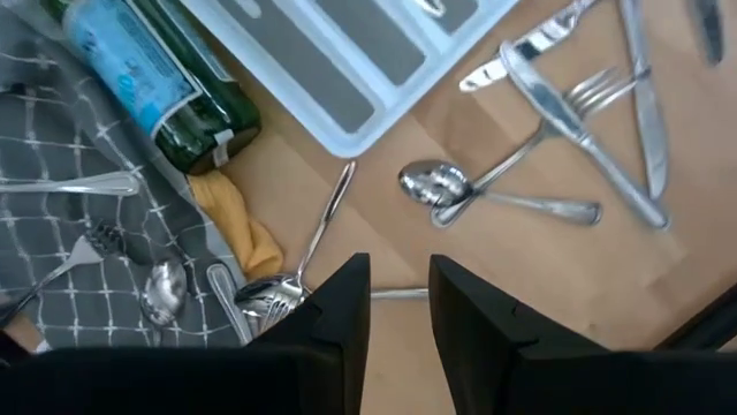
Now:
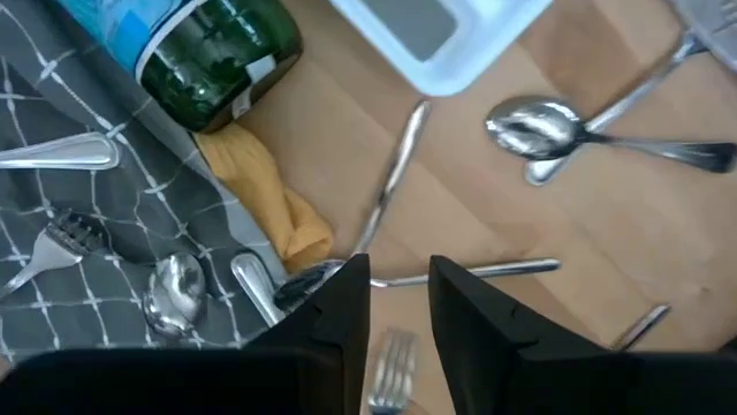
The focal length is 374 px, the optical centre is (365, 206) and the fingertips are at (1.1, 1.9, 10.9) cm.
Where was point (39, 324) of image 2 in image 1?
[67, 306]
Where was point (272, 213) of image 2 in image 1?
[236, 233]
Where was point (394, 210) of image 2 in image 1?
[330, 239]
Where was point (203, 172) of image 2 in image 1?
[191, 201]
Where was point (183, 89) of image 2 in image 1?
[178, 146]
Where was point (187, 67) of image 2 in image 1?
[181, 133]
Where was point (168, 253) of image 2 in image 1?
[163, 259]
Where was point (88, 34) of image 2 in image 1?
[127, 111]
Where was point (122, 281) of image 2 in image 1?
[128, 278]
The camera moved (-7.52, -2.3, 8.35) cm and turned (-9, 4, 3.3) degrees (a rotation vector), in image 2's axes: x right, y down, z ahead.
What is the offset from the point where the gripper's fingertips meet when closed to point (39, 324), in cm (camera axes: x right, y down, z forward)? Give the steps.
Same point in image 1: (67, 306)
Lens distortion: small
Without the rotation = (67, 306) rotated by (9, -4, -3.3) degrees = (38, 267)
Shift in y = 267 − 324 = -57 px
Pixels from centre = 267 − 206 = 61 px
Depth = (focal length × move down − pixels from centre × move ahead) ÷ shift = (374 × (-2.3) − 61 × 8.35) ÷ (-57) = (-860.2 − 509.35) ÷ (-57) = -1369.55 ÷ (-57) = 24.0 cm
Right of the camera ≈ -21.2 cm
Down from the camera ≈ 7.7 cm
From the fingertips = (right, down, depth) − fingertips = (-21.2, 7.7, 24.0) − (1.1, 1.9, 10.9) = (-22.3, 5.8, 13.1) cm
Between the fingers? no
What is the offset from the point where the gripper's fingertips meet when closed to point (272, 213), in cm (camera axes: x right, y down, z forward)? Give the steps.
Same point in image 1: (236, 233)
Lens distortion: small
Without the rotation = (236, 233) rotated by (9, -4, -3.3) degrees = (206, 182)
Shift in x = 206 − 272 = -66 px
Pixels from centre = 206 − 365 = -159 px
Depth = (focal length × move right − pixels from centre × move ahead) ÷ shift = (374 × (-7.52) − (-159) × 8.35) ÷ (-66) = (-2812.48 − (-1327.65)) ÷ (-66) = -1484.83 ÷ (-66) = 22.5 cm
Right of the camera = (x − centre x) × depth ÷ focal length = (272 − 365) × 22.5 ÷ 374 = -5.6 cm
Down from the camera = (y − centre y) × depth ÷ focal length = (213 − 206) × 22.5 ÷ 374 = 0.4 cm
From the fingertips = (right, down, depth) − fingertips = (-5.6, 0.4, 22.5) − (1.1, 1.9, 10.9) = (-6.7, -1.5, 11.6) cm
Between the fingers? no
